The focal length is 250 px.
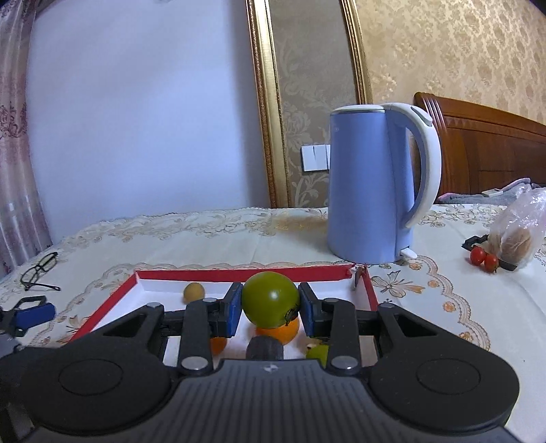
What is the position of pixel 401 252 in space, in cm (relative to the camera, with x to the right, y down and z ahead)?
(19.6, 3.7, 34.6)

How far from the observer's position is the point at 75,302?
1.054 feet

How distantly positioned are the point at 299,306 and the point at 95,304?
14.12 inches

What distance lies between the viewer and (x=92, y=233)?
0.668m

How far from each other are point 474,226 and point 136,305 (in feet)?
2.111

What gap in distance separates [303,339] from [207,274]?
0.156 meters

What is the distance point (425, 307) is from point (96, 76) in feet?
4.459

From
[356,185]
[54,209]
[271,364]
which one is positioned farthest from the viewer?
[54,209]

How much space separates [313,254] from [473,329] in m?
0.276

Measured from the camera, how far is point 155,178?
0.971 meters

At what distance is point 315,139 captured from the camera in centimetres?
84.9

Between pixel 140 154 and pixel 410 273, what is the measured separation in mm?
1035

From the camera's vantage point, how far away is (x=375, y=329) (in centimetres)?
8.5

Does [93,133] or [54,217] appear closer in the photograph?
[93,133]

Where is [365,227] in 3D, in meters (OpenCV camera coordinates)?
(0.137, -0.001, 0.349)

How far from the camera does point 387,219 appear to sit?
33.6cm

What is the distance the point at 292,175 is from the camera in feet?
2.919

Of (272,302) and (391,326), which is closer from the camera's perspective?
(391,326)

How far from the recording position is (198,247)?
0.488m

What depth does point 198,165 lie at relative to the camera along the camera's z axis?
0.960 metres

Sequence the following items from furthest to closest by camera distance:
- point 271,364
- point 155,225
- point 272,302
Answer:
1. point 155,225
2. point 272,302
3. point 271,364

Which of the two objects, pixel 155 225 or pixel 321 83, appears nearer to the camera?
pixel 155 225

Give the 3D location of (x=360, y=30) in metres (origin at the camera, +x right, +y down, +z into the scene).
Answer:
(0.334, -0.736, 0.693)
